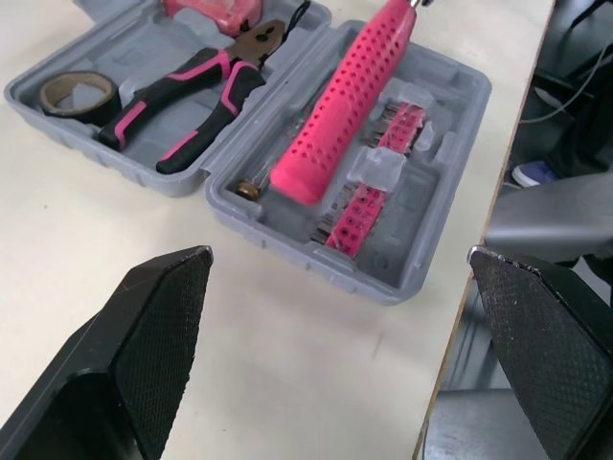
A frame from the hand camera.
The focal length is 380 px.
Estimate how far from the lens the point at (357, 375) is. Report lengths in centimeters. 17.5 centimeters
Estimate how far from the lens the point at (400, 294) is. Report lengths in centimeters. 17.8 centimeters
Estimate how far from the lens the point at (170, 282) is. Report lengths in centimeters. 7.5 centimeters
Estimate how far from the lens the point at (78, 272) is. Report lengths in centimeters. 17.8 centimeters
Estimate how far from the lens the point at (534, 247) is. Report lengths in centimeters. 40.5 centimeters
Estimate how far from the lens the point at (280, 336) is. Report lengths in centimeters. 17.8 centimeters
